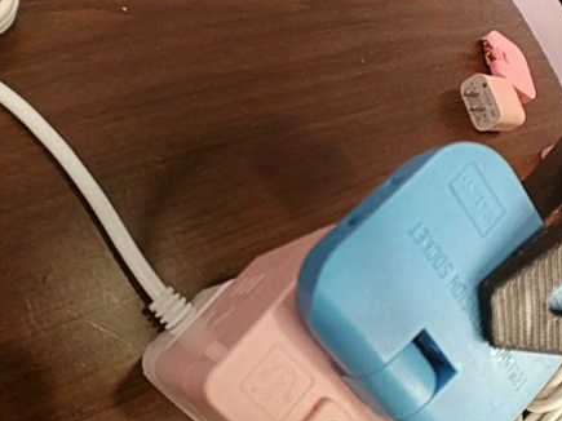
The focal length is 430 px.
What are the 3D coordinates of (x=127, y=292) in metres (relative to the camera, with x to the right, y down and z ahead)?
(-0.060, 0.031, 0.160)

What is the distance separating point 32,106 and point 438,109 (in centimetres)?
25.6

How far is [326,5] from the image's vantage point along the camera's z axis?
270mm

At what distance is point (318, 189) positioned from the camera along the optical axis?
8.62 inches

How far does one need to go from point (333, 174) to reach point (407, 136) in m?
0.072

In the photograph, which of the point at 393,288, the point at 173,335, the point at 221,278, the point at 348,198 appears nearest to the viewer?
the point at 393,288

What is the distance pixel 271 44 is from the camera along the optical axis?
0.236m

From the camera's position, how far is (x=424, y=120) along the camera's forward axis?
28.0 centimetres

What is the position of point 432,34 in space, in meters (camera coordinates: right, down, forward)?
(0.124, -0.147, 0.325)

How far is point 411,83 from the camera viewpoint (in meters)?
0.286

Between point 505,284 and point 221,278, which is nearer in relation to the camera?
point 505,284

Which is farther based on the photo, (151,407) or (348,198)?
(348,198)

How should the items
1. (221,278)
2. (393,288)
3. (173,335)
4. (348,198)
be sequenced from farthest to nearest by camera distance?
(348,198)
(221,278)
(173,335)
(393,288)

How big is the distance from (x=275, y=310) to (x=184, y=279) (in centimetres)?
9.3

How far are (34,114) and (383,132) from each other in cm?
19.0

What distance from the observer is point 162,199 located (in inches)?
7.05

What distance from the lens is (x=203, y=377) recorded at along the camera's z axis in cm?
8.3

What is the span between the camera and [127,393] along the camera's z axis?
0.485 feet

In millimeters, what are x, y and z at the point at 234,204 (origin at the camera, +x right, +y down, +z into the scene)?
(-21, -3, 194)

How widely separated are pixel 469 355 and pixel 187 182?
13.8cm

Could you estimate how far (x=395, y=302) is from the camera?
0.260ft

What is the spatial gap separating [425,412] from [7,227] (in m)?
0.155

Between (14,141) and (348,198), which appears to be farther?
(348,198)
